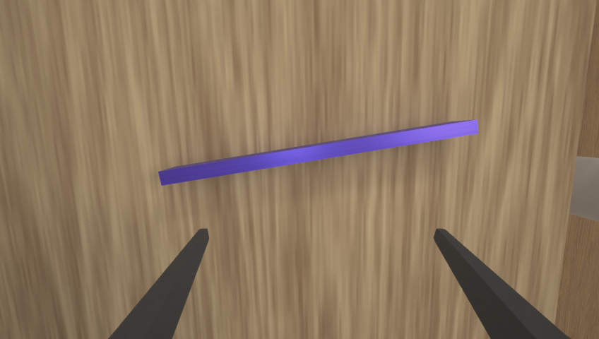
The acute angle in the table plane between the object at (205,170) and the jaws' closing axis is 9°.
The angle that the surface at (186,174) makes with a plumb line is 90°.
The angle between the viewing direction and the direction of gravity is 9°.
